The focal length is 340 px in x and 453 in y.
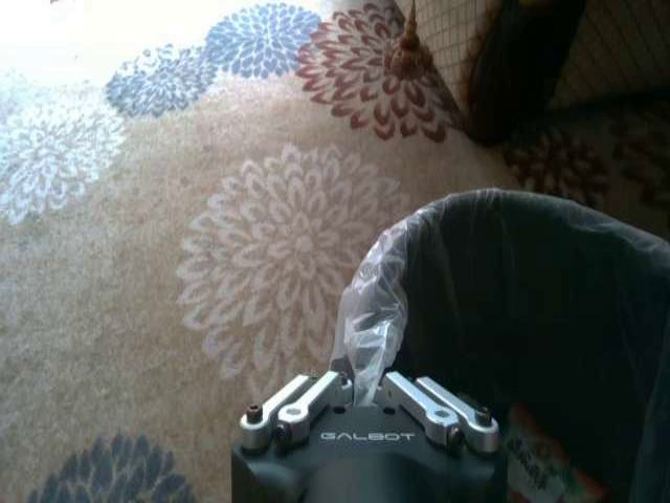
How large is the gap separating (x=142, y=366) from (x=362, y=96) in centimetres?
70.3

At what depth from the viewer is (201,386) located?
0.53 m

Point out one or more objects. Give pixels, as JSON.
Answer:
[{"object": "liner bag", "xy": [365, 325]}]

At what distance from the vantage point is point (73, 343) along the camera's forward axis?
1.840 feet

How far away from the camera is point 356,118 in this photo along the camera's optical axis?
87.3cm

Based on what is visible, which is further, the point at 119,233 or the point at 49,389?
the point at 119,233

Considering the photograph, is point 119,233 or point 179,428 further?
point 119,233

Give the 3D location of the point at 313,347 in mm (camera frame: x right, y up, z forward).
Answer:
(-41, -114, 562)

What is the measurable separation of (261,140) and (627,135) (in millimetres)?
902

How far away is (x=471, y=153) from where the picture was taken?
80.8 centimetres

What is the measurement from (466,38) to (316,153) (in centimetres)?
37.7

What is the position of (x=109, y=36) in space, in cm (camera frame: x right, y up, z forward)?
(-72.3, 51.6, 106.8)

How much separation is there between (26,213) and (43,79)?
16.94 inches

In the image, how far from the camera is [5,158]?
0.78m

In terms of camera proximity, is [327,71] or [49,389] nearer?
[49,389]

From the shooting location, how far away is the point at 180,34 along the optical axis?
1085mm

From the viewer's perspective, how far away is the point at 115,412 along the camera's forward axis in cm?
50.7

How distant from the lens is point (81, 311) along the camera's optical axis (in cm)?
59.0
